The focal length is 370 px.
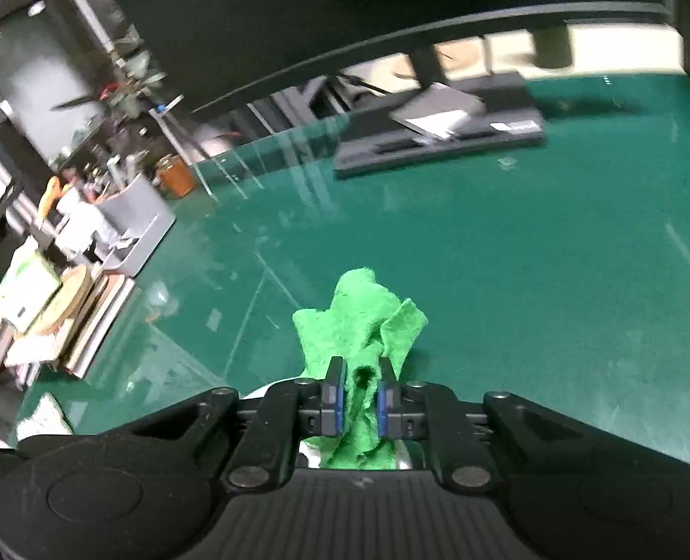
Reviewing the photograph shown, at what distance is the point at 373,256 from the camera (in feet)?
0.984

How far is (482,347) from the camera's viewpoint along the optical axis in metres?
0.213

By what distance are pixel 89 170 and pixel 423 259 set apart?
19.12 inches

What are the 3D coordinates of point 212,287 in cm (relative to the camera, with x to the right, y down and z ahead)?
(-13.4, 0.7, 36.5)

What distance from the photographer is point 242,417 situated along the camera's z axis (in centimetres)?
8.8

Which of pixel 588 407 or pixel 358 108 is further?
pixel 358 108

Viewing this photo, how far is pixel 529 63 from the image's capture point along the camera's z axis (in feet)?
1.688

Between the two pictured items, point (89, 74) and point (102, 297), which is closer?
point (102, 297)

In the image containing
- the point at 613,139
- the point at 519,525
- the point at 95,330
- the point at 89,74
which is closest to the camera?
the point at 519,525

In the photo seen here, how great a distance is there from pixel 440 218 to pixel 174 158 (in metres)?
0.453

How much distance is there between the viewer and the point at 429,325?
0.785 feet

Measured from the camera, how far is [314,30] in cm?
30.1

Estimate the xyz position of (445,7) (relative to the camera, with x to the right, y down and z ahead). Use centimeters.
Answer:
(8.5, -23.6, 25.6)

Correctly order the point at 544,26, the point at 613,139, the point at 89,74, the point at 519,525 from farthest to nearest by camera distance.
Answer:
the point at 89,74 → the point at 613,139 → the point at 544,26 → the point at 519,525

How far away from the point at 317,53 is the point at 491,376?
322 mm

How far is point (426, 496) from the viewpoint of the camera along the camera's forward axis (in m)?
0.051

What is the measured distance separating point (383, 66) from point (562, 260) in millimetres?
677

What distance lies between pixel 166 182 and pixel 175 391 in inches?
14.79

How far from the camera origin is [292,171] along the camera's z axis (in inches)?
17.85

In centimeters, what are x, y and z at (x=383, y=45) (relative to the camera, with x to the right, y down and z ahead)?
(3.4, -21.7, 30.0)

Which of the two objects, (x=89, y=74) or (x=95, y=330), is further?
(x=89, y=74)

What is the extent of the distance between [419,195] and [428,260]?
80mm

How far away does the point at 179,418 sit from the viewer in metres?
0.075
